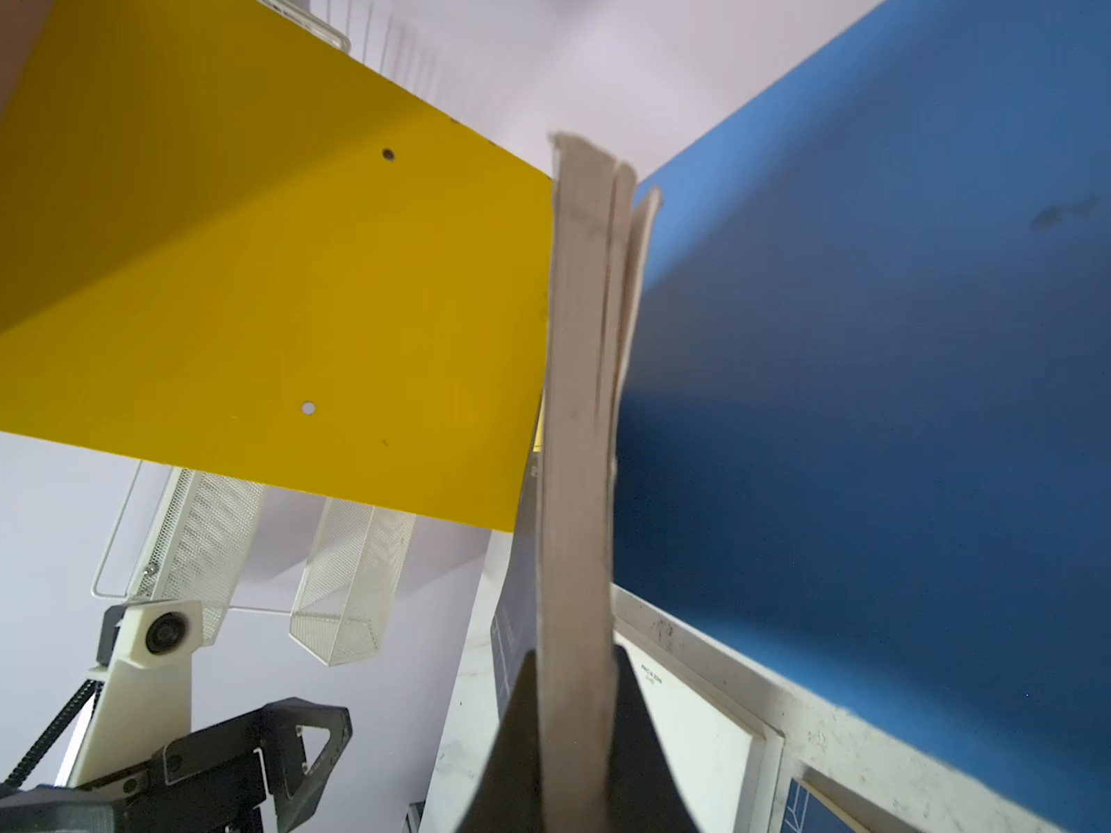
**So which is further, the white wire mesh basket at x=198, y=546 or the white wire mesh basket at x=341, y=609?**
When the white wire mesh basket at x=198, y=546 and the white wire mesh basket at x=341, y=609 are compared by camera distance, the farther is the white wire mesh basket at x=341, y=609.

